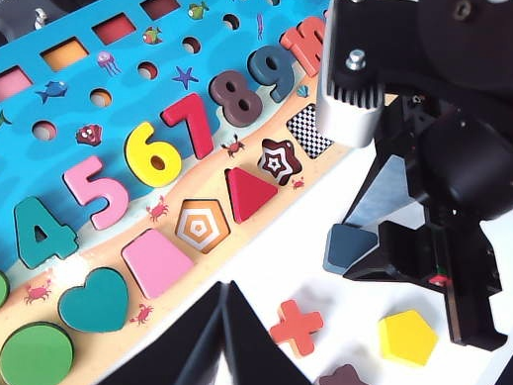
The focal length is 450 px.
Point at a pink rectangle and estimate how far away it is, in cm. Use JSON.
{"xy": [11, 81], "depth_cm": 27.7}
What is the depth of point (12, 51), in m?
0.278
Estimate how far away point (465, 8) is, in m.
0.131
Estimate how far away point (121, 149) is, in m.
0.290
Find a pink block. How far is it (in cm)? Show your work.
Pixel: (156, 263)
Endpoints: (135, 240), (172, 283)
Apparent size = sqrt((172 - 135)^2 + (283 - 240)^2) = 57 px
True size ≈ 3.6 cm
Distance = focal length * true size / apparent size = 450 * 3.6 / 57 = 28.4 cm
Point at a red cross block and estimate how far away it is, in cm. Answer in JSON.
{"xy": [295, 329], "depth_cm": 28.8}
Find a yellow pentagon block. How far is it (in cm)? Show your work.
Pixel: (406, 337)
Endpoints: (380, 337), (437, 337)
Apparent size = 437 - 380 = 57 px
True size ≈ 4.1 cm
Distance = focal length * true size / apparent size = 450 * 4.1 / 57 = 32.4 cm
